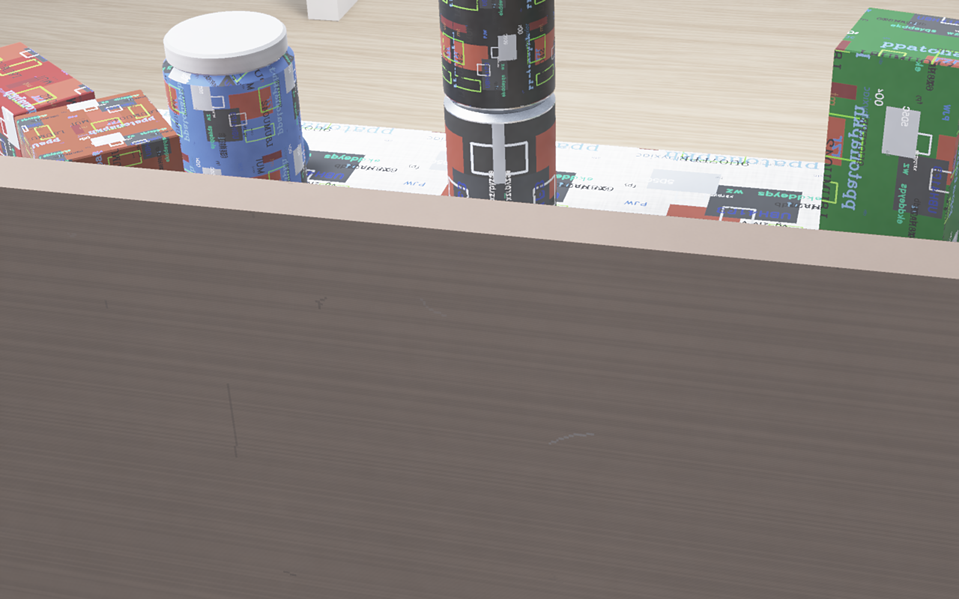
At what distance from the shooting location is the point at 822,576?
0.463m

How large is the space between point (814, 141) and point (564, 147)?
2152 mm

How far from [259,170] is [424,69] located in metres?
2.664

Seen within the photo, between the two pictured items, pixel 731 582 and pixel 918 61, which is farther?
pixel 918 61

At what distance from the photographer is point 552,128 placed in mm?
1015

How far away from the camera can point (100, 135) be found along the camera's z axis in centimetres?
80.3

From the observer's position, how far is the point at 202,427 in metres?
0.498

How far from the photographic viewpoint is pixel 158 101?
3548 mm

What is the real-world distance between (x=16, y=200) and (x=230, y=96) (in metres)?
0.538

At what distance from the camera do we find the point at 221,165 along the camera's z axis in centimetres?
102.3

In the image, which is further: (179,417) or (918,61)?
(918,61)

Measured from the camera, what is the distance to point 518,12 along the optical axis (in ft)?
3.123

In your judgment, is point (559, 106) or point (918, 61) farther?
point (559, 106)

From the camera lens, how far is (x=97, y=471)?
521 millimetres

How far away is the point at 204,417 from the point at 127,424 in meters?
0.029

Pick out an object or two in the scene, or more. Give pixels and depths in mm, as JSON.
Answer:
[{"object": "box", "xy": [894, 129], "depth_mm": 881}]

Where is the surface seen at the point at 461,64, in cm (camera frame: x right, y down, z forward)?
(-1.2, -14.9, 97.6)

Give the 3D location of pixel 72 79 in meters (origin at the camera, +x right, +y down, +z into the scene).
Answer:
(-0.305, -0.165, 1.153)
